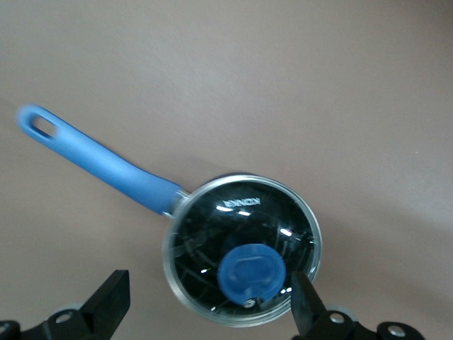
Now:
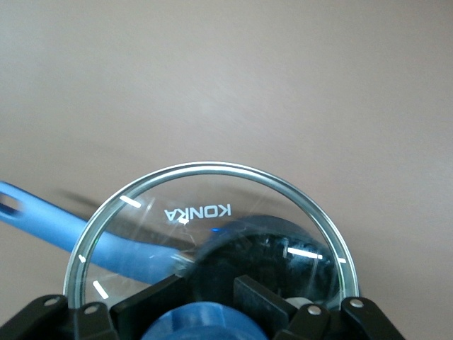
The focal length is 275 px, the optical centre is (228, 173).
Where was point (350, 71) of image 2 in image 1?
[331, 61]
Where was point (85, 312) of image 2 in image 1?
on the gripper
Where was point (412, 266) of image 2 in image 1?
[356, 224]
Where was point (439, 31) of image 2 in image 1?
[401, 41]
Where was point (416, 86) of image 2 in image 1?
[379, 81]
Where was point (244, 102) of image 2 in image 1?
[244, 73]
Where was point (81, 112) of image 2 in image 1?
[98, 60]
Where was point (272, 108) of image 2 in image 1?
[265, 82]
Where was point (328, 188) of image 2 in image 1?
[302, 154]
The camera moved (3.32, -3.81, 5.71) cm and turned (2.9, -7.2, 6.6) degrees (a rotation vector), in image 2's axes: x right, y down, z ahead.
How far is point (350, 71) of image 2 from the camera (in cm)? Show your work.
In image 1: (331, 61)
Lens distortion: small
With the camera's turn undone = (331, 61) rotated by (-2.9, 7.2, -6.6) degrees = (356, 58)
Parallax in y = 58 − 71 = -13 px
Pixels from centre = 58 − 173 = -115 px
Depth = (focal length × move down − pixels from centre × move ahead) / parallax = (275 × (-3.81) − (-115) × 5.71) / (-13) = (-1047.75 − (-656.65)) / (-13) = -391.1 / (-13) = 30.1 cm
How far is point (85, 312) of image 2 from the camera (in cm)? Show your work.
In image 1: it moves with the camera, so can't triangulate
Estimated depth ≈ 10.4 cm
